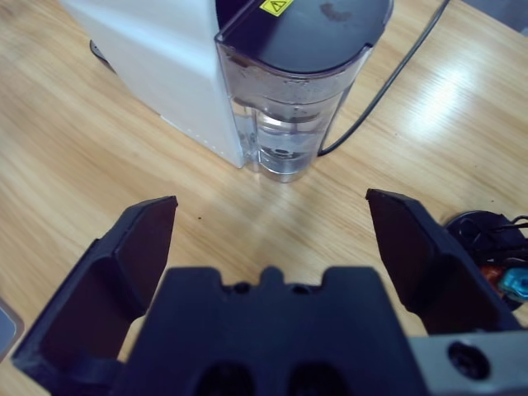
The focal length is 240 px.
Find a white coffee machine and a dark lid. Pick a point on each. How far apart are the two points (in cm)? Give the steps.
White coffee machine: at (250, 76), depth ≈ 13.6 cm
Dark lid: at (316, 36), depth ≈ 13.0 cm
Difference in the image plane ≈ 4.0 cm
Depth difference = 13.6 − 13.0 = 0.6 cm
Distance = √(difference in the image plane² + depth difference²) = √(4.0² + 0.6²) = 4.0 cm
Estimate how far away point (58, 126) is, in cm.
30.5
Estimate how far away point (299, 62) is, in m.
0.125
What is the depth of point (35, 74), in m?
0.326
